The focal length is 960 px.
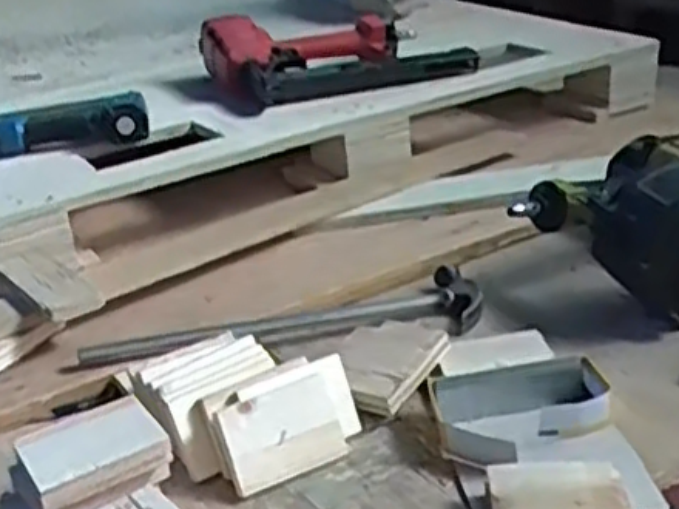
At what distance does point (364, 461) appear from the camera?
2.318 feet

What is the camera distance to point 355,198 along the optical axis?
1062mm

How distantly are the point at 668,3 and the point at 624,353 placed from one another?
1706mm

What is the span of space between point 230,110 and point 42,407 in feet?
1.584

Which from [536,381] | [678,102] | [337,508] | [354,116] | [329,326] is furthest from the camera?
[678,102]

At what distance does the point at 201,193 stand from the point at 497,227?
13.09 inches

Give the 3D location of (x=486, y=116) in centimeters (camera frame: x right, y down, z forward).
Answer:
(20.4, -19.1, 132.5)

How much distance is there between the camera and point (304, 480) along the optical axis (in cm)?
68.3

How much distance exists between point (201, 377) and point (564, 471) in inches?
10.63

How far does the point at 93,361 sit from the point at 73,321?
0.062m

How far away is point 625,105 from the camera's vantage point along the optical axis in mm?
1269

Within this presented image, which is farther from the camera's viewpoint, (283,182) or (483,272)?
(283,182)

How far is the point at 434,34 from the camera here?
4.275 ft

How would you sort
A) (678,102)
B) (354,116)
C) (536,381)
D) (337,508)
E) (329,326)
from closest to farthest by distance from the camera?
(337,508) < (536,381) < (329,326) < (354,116) < (678,102)

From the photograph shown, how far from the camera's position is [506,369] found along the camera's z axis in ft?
2.404

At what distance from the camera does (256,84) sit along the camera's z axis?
44.19 inches

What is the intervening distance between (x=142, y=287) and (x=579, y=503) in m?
0.463

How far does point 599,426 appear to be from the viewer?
0.694 metres

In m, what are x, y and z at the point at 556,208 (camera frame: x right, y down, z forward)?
(0.197, -0.041, 0.871)

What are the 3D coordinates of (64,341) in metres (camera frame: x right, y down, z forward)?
(-0.251, 0.079, 0.866)

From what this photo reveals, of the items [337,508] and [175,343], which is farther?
[175,343]

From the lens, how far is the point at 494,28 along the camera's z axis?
1339 millimetres

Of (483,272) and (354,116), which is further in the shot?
(354,116)
